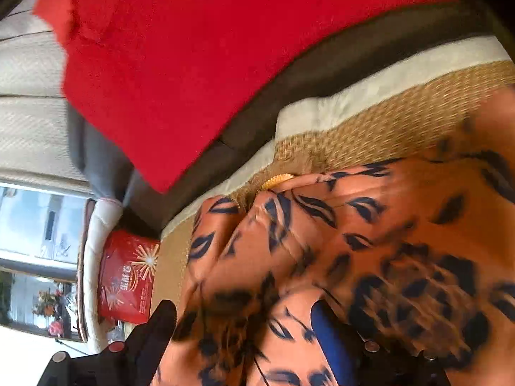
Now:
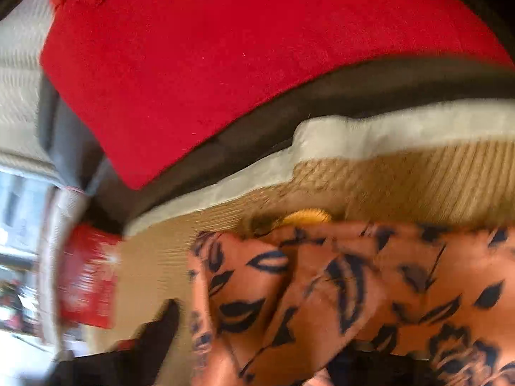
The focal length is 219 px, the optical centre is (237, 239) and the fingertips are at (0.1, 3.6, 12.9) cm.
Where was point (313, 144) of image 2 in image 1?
[287, 125]
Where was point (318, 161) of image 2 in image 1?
[292, 137]
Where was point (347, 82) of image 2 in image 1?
[311, 67]
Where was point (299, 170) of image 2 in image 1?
[278, 148]
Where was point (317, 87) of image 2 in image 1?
[290, 77]
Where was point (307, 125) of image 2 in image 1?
[283, 111]
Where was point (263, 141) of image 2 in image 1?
[258, 134]
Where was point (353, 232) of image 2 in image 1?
[308, 182]
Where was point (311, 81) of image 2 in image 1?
[280, 73]
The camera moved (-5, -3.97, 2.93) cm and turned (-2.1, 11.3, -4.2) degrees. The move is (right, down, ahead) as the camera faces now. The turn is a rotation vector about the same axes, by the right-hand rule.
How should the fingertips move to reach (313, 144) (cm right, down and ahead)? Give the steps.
In image 1: (287, 125)
Lens distortion: large, but it mostly cancels out here
With the camera's turn undone = (287, 125) rotated by (2.1, -11.3, 4.2) degrees = (252, 120)
Shift in x = 252 - 313 = -61 px
Pixels from centre = 252 - 237 = 15 px
Depth = (focal length × move right - pixels from centre × move ahead) / shift = (219 × (-5) - 15 × 2.93) / (-61) = (-1095 - 43.95) / (-61) = -1138.95 / (-61) = 18.7 cm
Right of the camera ≈ 7.2 cm
Down from the camera ≈ -9.2 cm
Offset = (right, down, depth) - fingertips = (7.2, -9.2, 18.7) - (0.1, 3.6, 12.9) = (7.1, -12.8, 5.8) cm
Would the fingertips close on that exact spot? no
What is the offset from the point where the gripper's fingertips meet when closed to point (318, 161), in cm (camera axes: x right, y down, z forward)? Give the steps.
In image 1: (292, 137)
Lens distortion: large, but it mostly cancels out here
With the camera's turn undone = (292, 137) rotated by (2.1, -11.3, 4.2) degrees = (256, 133)
Shift in x = 256 - 318 = -62 px
Pixels from centre = 256 - 237 = 19 px
Depth = (focal length × move right - pixels from centre × move ahead) / shift = (219 × (-5) - 19 × 2.93) / (-62) = (-1095 - 55.67) / (-62) = -1150.67 / (-62) = 18.6 cm
Right of the camera ≈ 7.7 cm
Down from the camera ≈ -7.4 cm
Offset = (right, down, depth) - fingertips = (7.7, -7.4, 18.6) - (0.1, 3.6, 12.9) = (7.6, -11.0, 5.7) cm
Would the fingertips close on that exact spot? no
